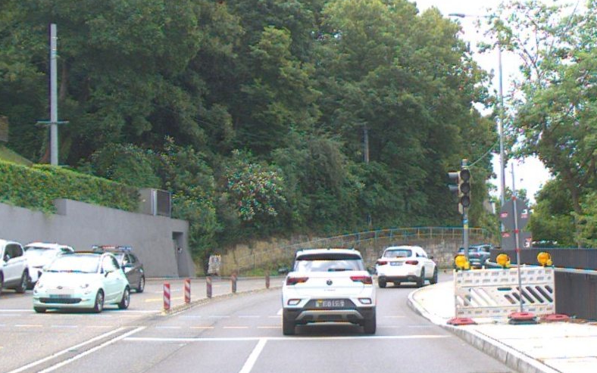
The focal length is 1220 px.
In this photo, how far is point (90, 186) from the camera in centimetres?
5582

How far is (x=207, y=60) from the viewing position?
73825 millimetres

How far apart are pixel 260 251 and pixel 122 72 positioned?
539 inches

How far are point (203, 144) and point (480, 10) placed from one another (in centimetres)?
2829

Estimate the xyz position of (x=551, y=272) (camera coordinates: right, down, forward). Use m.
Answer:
(5.22, 1.69, 24.93)

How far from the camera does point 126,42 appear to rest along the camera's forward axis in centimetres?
6021

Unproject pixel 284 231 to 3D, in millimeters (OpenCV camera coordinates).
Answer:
(-816, 2566, 72679)

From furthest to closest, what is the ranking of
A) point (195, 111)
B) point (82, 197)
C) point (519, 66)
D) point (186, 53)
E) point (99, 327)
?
point (195, 111)
point (186, 53)
point (82, 197)
point (519, 66)
point (99, 327)

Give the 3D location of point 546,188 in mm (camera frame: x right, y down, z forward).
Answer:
(9322, 25, 45533)

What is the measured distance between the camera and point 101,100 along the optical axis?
61.5 m

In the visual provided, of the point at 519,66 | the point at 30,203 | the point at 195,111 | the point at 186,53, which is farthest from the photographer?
the point at 195,111

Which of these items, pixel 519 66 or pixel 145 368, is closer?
pixel 145 368

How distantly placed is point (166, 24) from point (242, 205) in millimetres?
11243

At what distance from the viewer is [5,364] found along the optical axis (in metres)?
17.6

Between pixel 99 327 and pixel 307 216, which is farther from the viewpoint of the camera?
pixel 307 216

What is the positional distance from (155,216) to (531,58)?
22.9 metres

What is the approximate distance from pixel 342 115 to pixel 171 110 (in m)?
14.5

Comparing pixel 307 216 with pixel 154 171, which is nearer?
pixel 154 171

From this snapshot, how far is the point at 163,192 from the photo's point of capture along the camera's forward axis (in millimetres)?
62675

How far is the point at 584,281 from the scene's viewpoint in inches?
939

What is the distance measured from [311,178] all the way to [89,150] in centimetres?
1322

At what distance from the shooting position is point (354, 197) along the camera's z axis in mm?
78807

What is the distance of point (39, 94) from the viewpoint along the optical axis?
223 feet
